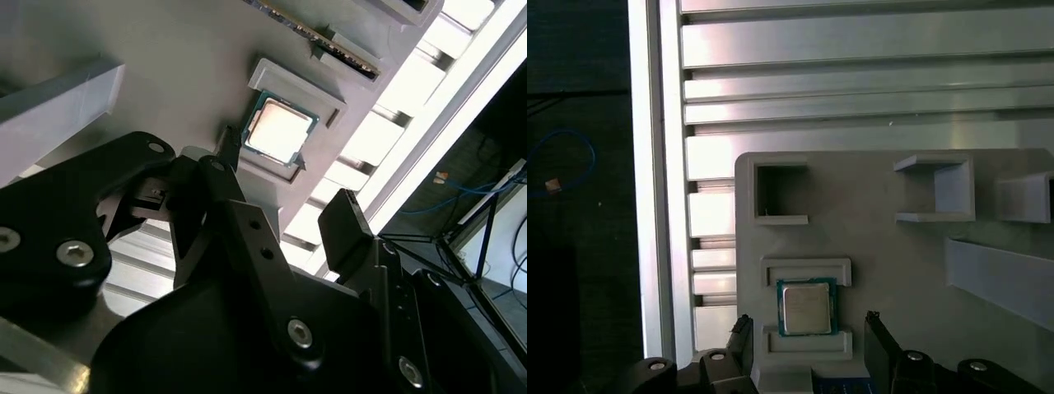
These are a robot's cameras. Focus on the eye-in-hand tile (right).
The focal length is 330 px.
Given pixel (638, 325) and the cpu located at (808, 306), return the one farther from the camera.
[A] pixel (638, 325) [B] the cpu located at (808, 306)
[A]
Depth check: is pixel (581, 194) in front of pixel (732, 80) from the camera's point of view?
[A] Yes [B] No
[B]
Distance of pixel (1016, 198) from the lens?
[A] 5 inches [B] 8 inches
[B]
